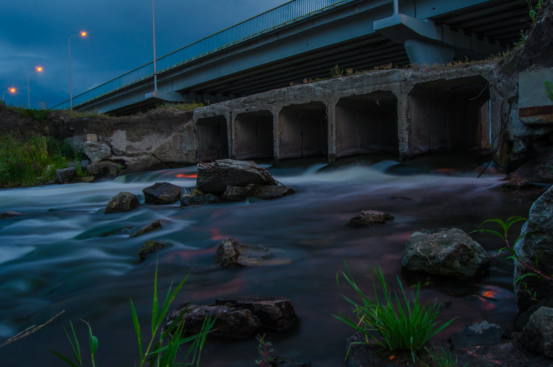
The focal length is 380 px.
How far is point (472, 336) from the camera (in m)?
2.156
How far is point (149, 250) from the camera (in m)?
4.676
